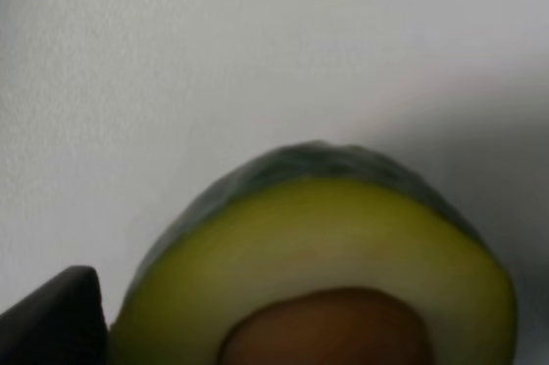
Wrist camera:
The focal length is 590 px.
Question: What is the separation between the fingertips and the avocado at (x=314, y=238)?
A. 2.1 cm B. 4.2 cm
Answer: B

